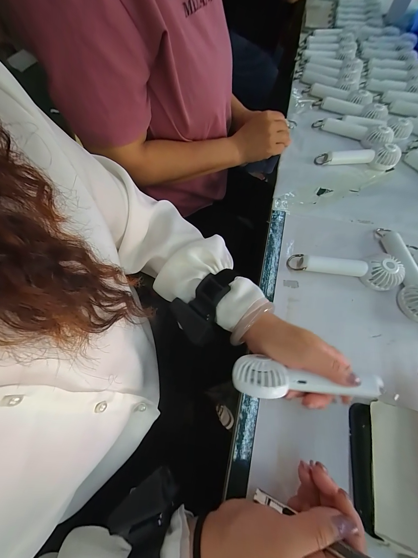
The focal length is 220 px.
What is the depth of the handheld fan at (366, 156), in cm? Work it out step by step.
Edges: (314, 163), (401, 151)
Real size: about 17.8 cm
Size in pixels = sqrt((401 - 314)^2 + (163 - 151)^2) = 88 px
Depth = focal length * real size / size in pixels = 220 * 17.8 / 88 = 44.5 cm
